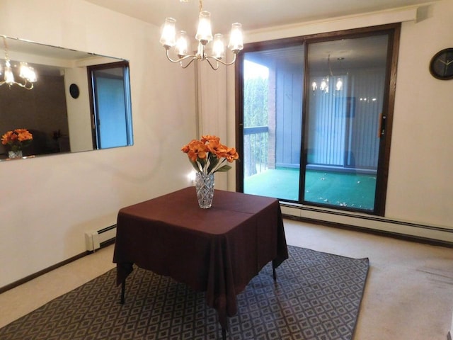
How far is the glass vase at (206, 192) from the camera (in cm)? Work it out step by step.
Edge pixels: (205, 174), (205, 208)
Real size ≈ 25.2 cm
Apparent size = 208 - 174 = 34 px
Focal length ≈ 290 px
Distance from the camera = focal length · real size / apparent size = 290 · 25.2 / 34 = 214.9 cm
